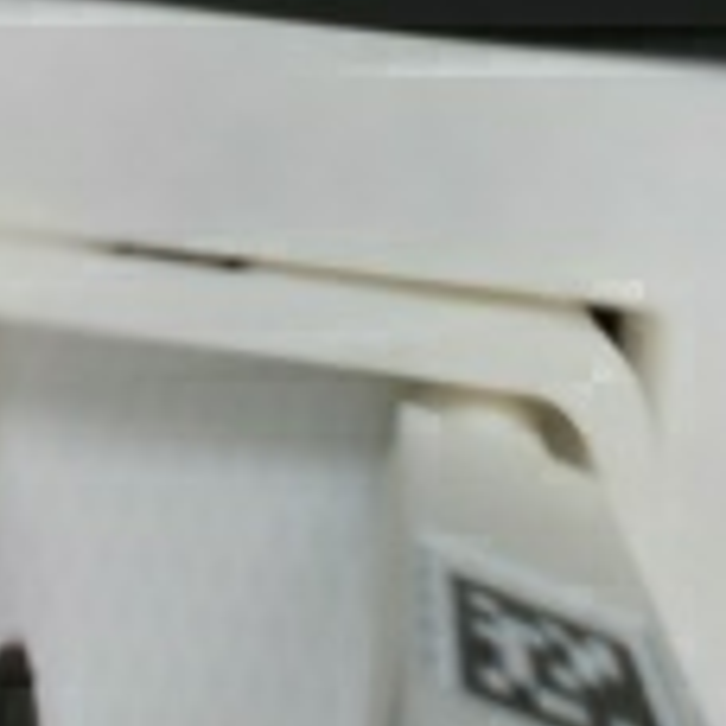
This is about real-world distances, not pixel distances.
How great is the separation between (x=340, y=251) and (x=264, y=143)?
0.01 m

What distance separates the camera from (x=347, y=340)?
15.2 cm

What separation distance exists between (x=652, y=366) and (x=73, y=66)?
0.297 feet

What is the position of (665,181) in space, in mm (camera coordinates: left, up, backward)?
(-45, 15, -148)

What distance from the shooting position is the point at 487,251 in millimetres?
150

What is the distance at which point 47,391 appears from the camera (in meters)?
0.18

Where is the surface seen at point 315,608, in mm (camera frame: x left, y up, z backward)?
(8, -24, -182)

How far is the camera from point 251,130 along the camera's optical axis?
15.0 centimetres

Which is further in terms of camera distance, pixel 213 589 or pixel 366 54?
pixel 213 589

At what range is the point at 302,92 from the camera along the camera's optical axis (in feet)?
0.49

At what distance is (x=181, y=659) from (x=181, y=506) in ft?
0.05

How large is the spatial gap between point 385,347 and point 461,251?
0.01 meters

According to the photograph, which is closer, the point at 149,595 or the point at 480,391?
the point at 480,391

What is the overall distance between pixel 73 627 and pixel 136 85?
6.3 centimetres

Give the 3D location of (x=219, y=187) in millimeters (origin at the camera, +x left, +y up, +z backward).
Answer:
(21, 15, -151)

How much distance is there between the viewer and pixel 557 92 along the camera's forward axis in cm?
14.7

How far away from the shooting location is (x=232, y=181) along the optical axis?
15.1 cm

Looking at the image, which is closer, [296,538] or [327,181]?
[327,181]

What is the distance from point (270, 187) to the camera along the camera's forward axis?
0.494 ft

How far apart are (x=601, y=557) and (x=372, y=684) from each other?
0.213 feet

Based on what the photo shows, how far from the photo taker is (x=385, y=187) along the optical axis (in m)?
0.15
